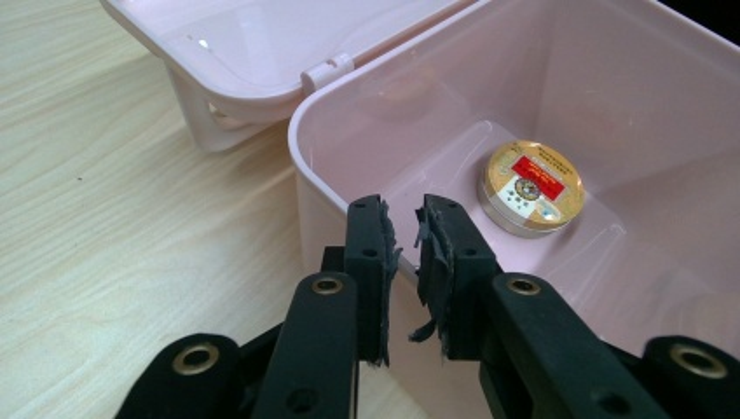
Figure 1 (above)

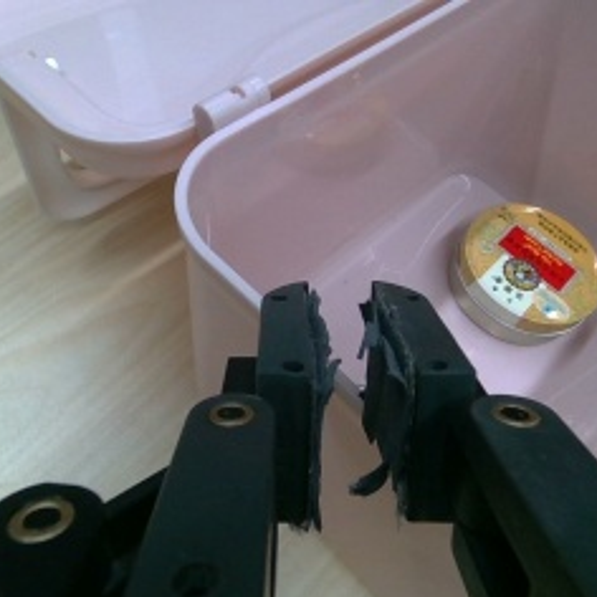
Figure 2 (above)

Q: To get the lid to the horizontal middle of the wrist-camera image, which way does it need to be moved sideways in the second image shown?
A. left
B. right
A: B. right
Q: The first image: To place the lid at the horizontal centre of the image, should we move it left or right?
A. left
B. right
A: B. right
